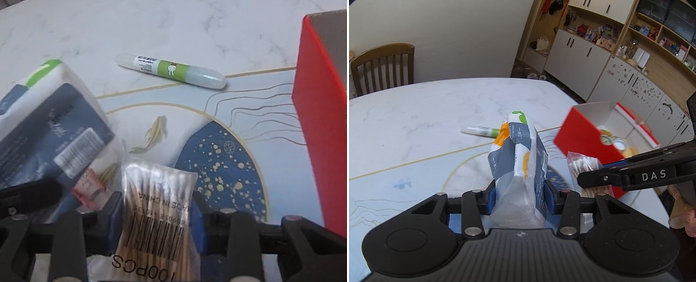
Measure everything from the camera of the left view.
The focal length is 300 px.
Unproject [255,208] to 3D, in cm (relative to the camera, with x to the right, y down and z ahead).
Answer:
(7.2, 5.9, 25.5)

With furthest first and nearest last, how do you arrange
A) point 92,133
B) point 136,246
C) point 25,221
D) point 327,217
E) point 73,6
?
1. point 73,6
2. point 327,217
3. point 92,133
4. point 136,246
5. point 25,221

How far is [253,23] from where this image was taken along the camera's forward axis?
361 millimetres

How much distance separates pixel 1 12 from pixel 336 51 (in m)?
0.650

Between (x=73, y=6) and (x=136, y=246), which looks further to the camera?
(x=73, y=6)

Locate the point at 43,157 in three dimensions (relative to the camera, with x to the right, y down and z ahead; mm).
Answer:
(-77, 11, 170)

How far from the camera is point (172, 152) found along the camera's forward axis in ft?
0.982

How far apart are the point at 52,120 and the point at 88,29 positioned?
0.308 metres

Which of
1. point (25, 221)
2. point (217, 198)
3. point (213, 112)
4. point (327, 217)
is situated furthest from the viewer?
point (213, 112)

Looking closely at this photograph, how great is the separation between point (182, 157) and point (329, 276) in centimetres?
24.0

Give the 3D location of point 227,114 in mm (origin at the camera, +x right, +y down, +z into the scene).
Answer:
(55, -27, 306)

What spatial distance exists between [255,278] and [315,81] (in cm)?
19.3

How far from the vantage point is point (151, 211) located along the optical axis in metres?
0.137

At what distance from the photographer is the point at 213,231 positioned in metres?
0.099

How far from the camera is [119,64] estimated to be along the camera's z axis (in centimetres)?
37.3

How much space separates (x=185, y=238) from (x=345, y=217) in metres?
0.125

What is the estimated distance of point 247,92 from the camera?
314 millimetres

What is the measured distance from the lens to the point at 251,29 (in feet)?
1.170

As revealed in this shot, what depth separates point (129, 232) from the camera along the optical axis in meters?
0.134

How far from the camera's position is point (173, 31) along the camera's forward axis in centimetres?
38.4

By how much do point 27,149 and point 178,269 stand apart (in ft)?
0.357

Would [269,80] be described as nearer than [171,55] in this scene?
Yes

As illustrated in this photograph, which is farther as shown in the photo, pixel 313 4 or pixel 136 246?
pixel 313 4
